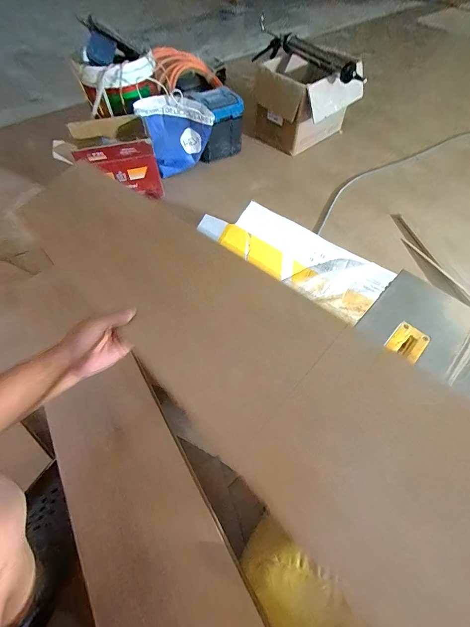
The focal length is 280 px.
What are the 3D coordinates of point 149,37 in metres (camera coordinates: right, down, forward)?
(-0.640, -2.063, 2.068)

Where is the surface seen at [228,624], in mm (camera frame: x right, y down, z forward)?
(-9, 424, 377)

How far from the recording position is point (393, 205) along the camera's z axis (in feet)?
3.309

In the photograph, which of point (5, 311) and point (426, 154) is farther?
point (426, 154)

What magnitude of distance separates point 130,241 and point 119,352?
0.471m

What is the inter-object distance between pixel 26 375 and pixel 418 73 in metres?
2.128

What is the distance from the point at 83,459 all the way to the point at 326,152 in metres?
1.326

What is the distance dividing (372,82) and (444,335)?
1491 mm

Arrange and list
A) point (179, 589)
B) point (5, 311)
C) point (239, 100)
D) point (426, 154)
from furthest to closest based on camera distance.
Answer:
point (426, 154) → point (239, 100) → point (5, 311) → point (179, 589)

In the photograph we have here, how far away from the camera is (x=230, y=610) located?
385mm

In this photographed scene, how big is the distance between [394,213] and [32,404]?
115.9 centimetres

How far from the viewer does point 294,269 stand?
81.8cm

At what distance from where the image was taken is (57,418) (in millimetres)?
487

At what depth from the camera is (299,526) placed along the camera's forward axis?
19.96 inches

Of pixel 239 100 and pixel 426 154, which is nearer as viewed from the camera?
pixel 239 100

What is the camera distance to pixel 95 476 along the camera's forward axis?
48.6 cm

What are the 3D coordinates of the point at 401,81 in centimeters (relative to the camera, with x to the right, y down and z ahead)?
(82.7, -115.3, 137.7)

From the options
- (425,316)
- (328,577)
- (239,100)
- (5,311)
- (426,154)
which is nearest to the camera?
(328,577)

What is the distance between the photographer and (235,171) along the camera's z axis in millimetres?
1151

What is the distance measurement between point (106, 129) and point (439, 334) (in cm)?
115.1

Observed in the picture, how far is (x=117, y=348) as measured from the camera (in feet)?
1.416

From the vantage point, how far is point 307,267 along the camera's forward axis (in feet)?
2.710

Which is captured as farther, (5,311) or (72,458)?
(5,311)
